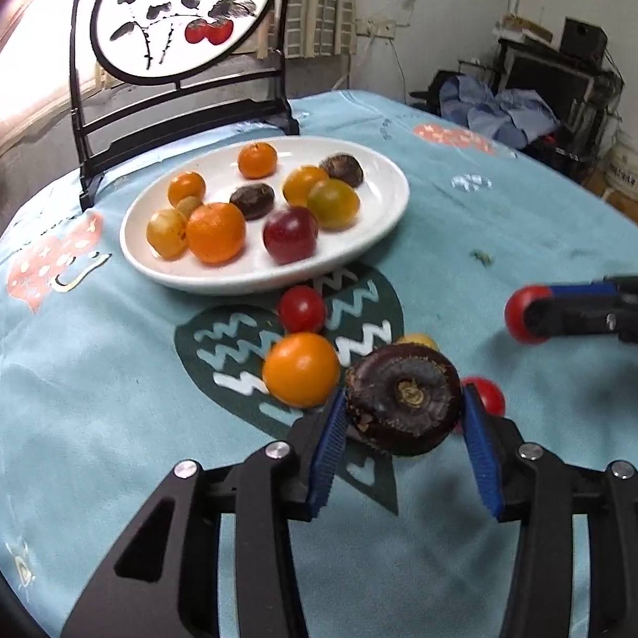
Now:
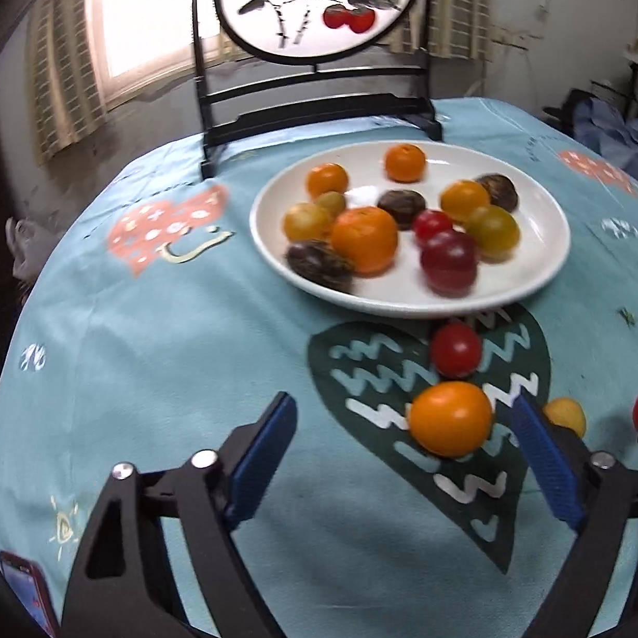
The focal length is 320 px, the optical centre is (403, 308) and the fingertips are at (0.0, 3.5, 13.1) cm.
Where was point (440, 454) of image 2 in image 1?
[300, 406]
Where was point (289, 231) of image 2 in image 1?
[151, 237]
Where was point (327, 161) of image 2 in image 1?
[186, 170]
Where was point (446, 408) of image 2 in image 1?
[291, 358]
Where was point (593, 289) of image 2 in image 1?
[445, 239]
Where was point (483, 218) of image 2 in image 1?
[321, 192]
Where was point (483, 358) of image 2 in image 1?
[333, 316]
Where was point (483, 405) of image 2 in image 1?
[326, 348]
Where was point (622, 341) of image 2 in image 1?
[479, 280]
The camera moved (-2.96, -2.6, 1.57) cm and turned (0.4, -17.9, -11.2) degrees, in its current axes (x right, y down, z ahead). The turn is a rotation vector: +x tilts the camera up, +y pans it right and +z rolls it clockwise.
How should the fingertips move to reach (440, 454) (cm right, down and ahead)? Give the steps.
Match in image 1: (300, 406)
Lens distortion: too large to triangulate
Estimated depth ≈ 13.5 cm
Right of the camera ≈ 1.7 cm
Down from the camera ≈ 6.7 cm
From the fingertips = (right, down, depth) − fingertips = (1.7, 6.7, 13.5) − (0.0, 3.5, 13.1) = (1.7, 3.2, 0.4) cm
Is that point where the fingertips would close? no
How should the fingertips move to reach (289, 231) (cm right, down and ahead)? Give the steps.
Match in image 1: (151, 237)
Lens distortion: too large to triangulate
Estimated depth ≈ 20.7 cm
Right of the camera ≈ -7.9 cm
Down from the camera ≈ -5.3 cm
From the fingertips = (right, down, depth) − fingertips = (-7.9, -5.3, 20.7) − (0.0, 3.5, 13.1) = (-7.9, -8.8, 7.6) cm
Is that point where the fingertips would close? no
